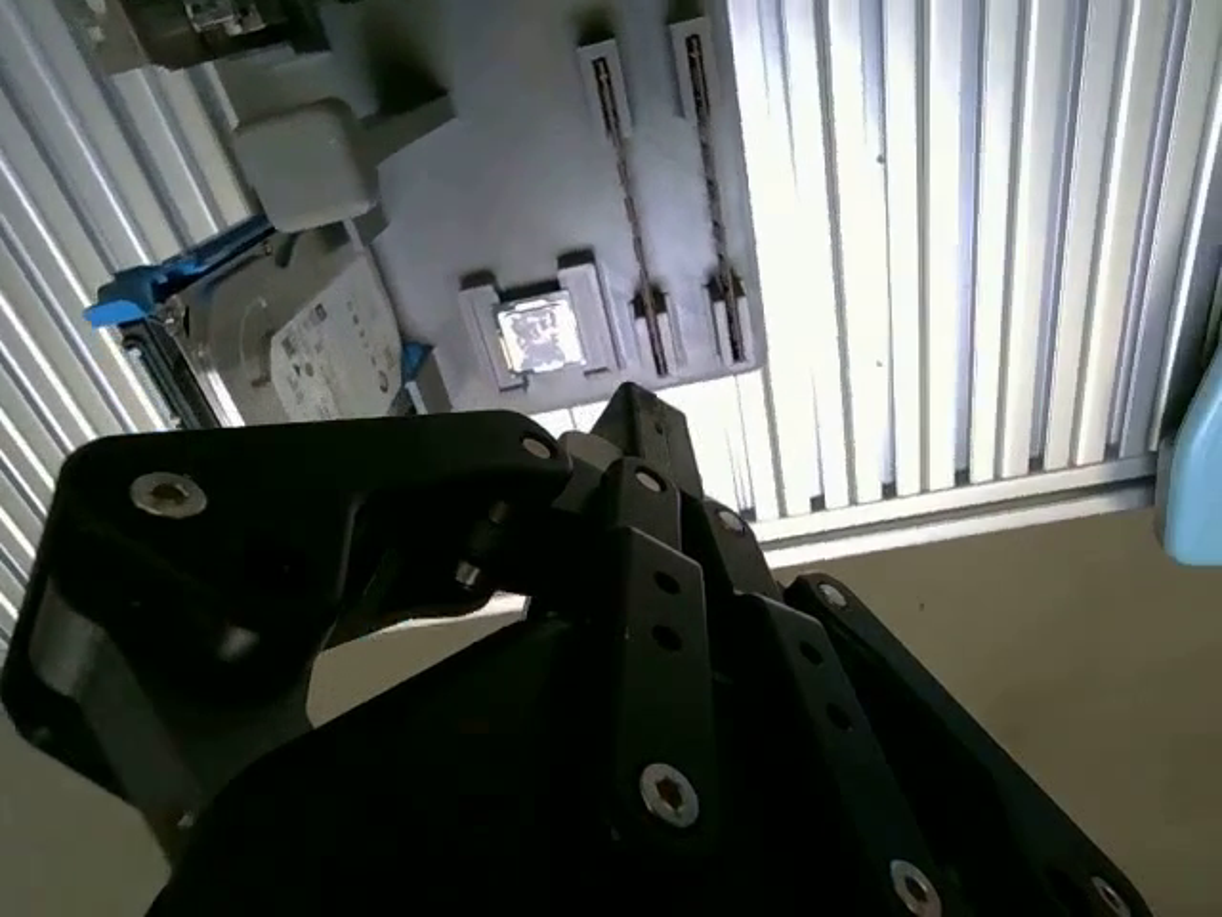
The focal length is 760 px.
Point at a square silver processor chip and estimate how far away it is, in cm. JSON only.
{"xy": [541, 339], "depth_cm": 35.3}
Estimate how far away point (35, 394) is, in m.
0.39
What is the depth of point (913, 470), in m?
0.41
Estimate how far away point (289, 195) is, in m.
0.20
